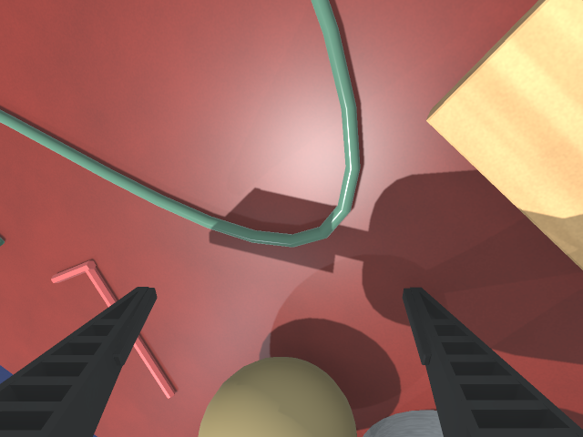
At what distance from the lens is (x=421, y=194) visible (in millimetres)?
118

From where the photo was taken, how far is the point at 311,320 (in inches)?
5.99

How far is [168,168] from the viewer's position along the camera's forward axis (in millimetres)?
150

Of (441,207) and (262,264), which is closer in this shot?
(441,207)

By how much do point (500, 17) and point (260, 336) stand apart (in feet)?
0.456

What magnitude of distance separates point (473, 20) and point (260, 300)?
0.119 metres

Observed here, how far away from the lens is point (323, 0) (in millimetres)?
104

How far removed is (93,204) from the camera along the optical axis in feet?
0.564

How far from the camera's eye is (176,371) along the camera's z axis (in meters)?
0.196

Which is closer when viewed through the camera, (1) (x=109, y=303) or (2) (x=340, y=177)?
(2) (x=340, y=177)

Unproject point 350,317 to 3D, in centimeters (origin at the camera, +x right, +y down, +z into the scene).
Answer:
(2.2, 3.7, 14.5)

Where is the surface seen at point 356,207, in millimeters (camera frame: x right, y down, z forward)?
(22, -4, 127)

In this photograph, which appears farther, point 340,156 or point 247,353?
point 247,353

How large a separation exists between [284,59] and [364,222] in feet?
0.186

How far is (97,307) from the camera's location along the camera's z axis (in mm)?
199

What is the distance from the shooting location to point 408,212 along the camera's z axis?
4.78 inches

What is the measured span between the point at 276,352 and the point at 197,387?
0.055m
